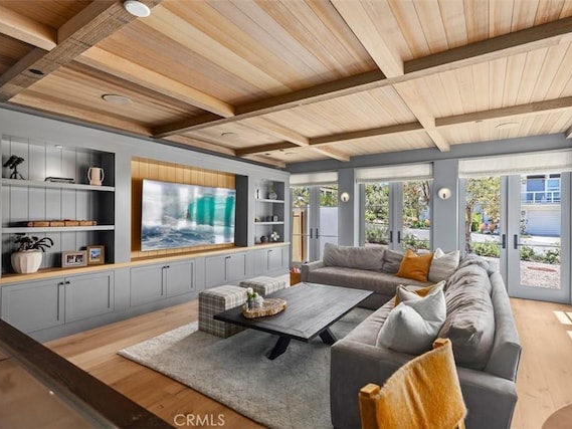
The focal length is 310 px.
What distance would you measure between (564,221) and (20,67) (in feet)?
22.0

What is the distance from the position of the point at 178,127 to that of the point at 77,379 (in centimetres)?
376

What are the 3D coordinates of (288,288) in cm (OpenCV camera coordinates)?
(3, 91, 374)

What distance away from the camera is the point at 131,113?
3762 millimetres

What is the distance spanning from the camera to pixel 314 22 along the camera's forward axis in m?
1.93

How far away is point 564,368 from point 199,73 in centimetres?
415

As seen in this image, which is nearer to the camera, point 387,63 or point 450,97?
point 387,63

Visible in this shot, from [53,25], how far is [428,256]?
15.1 ft

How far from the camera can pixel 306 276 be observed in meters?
4.95

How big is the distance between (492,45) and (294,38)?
4.47 ft

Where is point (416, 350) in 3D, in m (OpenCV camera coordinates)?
(0.77, 0.79, 1.75)

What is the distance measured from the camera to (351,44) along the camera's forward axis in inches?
85.7

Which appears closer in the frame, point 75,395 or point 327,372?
point 75,395

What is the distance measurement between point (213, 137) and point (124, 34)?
9.00ft

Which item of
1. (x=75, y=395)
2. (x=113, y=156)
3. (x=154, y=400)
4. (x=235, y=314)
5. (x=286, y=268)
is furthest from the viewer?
(x=286, y=268)

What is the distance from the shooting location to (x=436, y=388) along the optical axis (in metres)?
1.03

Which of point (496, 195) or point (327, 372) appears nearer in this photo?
point (327, 372)

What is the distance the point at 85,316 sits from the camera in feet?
11.8

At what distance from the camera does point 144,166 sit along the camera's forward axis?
4713 mm

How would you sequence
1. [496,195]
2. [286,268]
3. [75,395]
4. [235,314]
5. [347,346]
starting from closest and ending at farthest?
[75,395] → [347,346] → [235,314] → [496,195] → [286,268]

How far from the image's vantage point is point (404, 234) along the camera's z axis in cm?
579

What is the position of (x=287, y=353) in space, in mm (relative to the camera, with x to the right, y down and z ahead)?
(16, 1352, 2981)

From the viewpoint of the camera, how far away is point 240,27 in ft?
6.58
